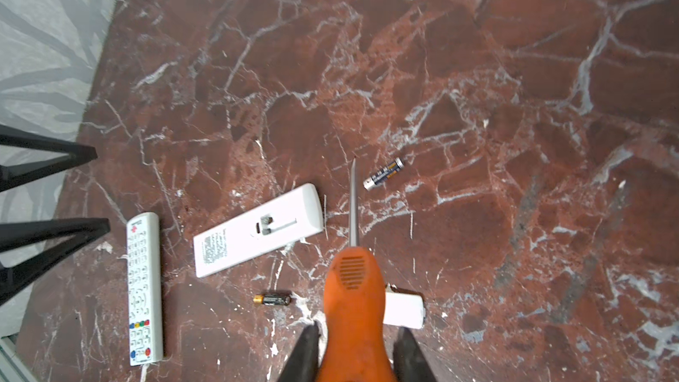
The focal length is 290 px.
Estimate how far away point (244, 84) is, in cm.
40.0
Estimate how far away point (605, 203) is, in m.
0.210
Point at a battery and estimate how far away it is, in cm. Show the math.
Position in the image: (395, 165)
Opposite edges: (364, 187), (401, 161)
Span in pixels = sqrt((401 - 364)**2 + (187 - 161)**2) = 45 px
Physical span ~ 4.3 cm
Depth = focal length * physical span / span in pixels = 290 * 4.3 / 45 = 27.7 cm
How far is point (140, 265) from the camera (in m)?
0.396
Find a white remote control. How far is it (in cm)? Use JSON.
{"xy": [142, 228], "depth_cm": 40.6}
